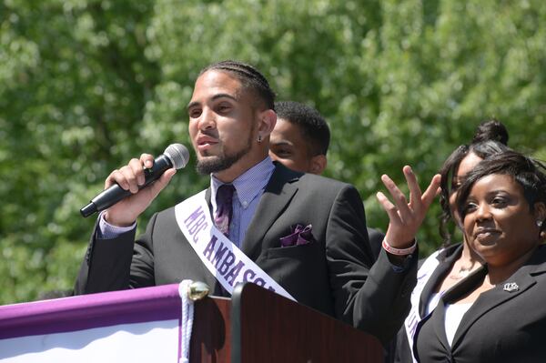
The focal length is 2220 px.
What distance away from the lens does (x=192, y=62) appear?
2902cm

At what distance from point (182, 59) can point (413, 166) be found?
3913 millimetres

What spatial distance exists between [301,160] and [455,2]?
16.0 meters

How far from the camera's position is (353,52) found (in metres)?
29.8

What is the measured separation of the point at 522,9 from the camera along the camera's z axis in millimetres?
29344

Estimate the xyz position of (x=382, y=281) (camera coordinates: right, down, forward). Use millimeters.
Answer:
(362, 330, 7312)

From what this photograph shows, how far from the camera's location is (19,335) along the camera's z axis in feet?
21.5

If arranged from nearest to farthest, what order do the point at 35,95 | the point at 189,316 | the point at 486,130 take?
the point at 189,316 → the point at 486,130 → the point at 35,95

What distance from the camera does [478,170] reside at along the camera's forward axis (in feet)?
31.4

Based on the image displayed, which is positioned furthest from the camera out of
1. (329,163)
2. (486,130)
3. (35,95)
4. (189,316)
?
(35,95)

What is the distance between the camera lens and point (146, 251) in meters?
8.83

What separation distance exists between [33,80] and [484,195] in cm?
2413

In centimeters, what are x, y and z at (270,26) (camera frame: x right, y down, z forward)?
(-3, -204, 2919)

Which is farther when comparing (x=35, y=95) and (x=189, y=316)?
(x=35, y=95)

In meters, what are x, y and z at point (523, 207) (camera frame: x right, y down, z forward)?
(1.05, 0.11, 9.26)

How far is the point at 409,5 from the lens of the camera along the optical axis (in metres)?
29.1

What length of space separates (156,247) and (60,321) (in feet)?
7.59

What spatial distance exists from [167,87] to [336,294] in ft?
68.5

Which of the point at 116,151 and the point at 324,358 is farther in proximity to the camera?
the point at 116,151

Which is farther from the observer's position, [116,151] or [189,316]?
[116,151]

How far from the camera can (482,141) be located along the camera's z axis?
460 inches

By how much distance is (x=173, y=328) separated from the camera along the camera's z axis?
6035 millimetres

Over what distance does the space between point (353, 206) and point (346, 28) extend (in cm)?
2166
